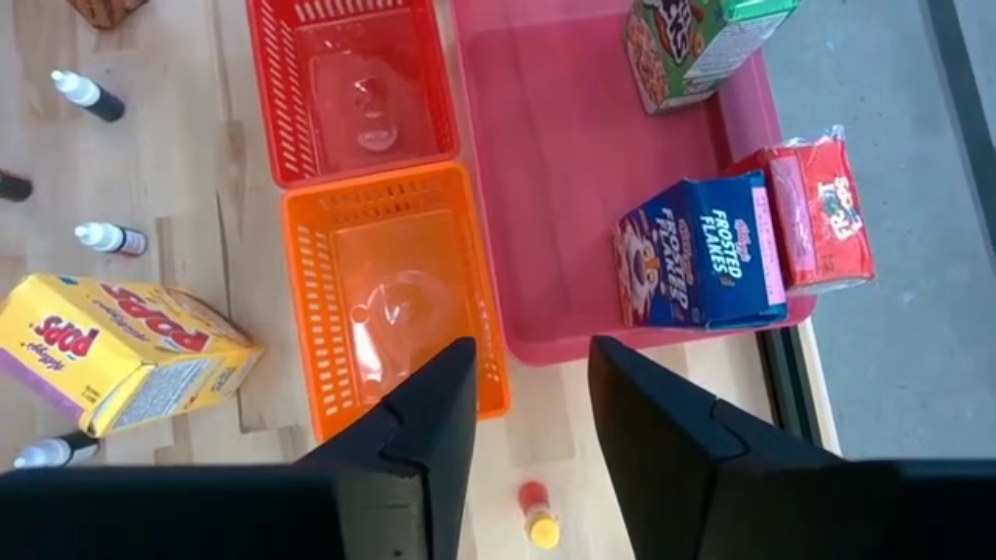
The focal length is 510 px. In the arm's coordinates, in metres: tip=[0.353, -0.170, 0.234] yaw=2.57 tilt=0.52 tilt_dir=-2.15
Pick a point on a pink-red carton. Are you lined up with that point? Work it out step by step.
Pink-red carton: pixel (817, 210)
Going straight down, the gripper lands at: (511, 362)
Offset right in the picture: about 0.139 m
Offset up in the picture: about 0.069 m
Picture right, in the arm's axes = (cos(yaw), sin(yaw)) = (cos(2.57), sin(2.57)) = (-0.841, 0.541)
Picture up, in the arm's axes = (-sin(yaw), cos(yaw)) = (-0.541, -0.841)
Move = offset right * picture right + offset up * picture up = 0.139 * (-0.841, 0.541) + 0.069 * (-0.541, -0.841) = (-0.154, 0.017) m
Goal = tip + move = (0.353, -0.170) + (-0.154, 0.017) = (0.199, -0.153) m
Length of the move = sqrt((-0.154)^2 + 0.017^2) = 0.155 m
Lined up (within 0.02 m)? 0.155 >= 0.02, so no
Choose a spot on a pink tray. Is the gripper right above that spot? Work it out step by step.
Pink tray: pixel (561, 220)
Going straight down, the gripper lands at: (511, 362)
Offset right in the picture: about 0.036 m
Offset up in the picture: about 0.099 m
Picture right, in the arm's axes = (cos(yaw), sin(yaw)) = (cos(2.57), sin(2.57)) = (-0.841, 0.541)
Picture up, in the arm's axes = (-sin(yaw), cos(yaw)) = (-0.541, -0.841)
Move = offset right * picture right + offset up * picture up = 0.036 * (-0.841, 0.541) + 0.099 * (-0.541, -0.841) = (-0.084, -0.064) m
Goal = tip + move = (0.353, -0.170) + (-0.084, -0.064) = (0.269, -0.234) m
Length of the move = sqrt((-0.084)^2 + (-0.064)^2) = 0.106 m
Lined up (within 0.02 m)? 0.106 >= 0.02, so no
